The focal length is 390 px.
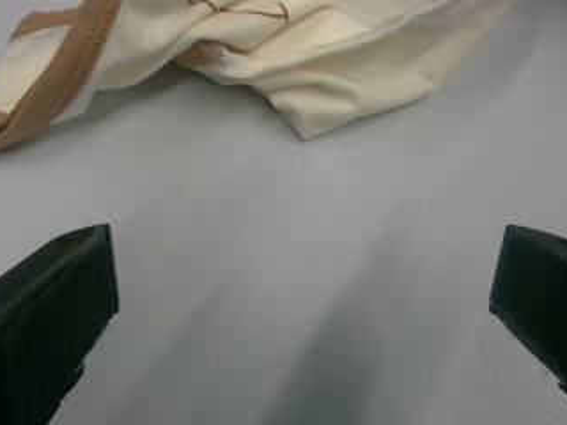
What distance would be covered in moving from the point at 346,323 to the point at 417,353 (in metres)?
0.026

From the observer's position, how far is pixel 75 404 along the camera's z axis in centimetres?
11.0

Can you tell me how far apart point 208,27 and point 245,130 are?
4.4 cm

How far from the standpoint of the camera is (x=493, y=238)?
0.160m

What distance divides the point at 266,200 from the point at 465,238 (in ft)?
0.267

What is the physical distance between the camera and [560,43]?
0.762ft

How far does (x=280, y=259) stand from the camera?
0.464ft

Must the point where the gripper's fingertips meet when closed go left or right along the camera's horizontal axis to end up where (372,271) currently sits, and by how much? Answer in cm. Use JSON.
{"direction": "right", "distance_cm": 2.8}

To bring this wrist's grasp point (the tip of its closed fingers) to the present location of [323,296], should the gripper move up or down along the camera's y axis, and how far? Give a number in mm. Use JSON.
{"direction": "down", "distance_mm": 22}

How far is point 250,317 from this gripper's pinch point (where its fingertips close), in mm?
36

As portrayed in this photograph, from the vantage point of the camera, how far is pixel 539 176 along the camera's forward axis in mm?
179

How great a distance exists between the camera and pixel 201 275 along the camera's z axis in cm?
13.4

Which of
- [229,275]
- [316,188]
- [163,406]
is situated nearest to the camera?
[163,406]

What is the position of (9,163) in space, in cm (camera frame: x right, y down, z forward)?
(-10.6, -1.9, 14.4)

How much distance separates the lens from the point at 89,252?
7.3 centimetres

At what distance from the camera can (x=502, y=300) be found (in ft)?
0.283

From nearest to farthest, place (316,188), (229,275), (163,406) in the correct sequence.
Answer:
(163,406) < (229,275) < (316,188)

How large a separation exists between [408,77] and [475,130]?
0.043 m

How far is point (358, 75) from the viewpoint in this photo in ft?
0.554

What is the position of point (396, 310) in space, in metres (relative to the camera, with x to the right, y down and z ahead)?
(0.040, 0.035, 0.138)

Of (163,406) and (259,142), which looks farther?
(259,142)

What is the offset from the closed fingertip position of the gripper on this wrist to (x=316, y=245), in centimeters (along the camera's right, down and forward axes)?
(0.7, 0.5, 3.2)

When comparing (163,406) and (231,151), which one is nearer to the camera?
(163,406)

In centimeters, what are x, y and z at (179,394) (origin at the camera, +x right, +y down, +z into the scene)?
(-3.2, 5.5, 11.5)

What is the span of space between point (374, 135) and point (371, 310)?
8.2 cm

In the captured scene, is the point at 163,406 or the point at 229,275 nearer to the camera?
the point at 163,406

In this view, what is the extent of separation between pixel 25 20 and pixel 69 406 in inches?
6.41
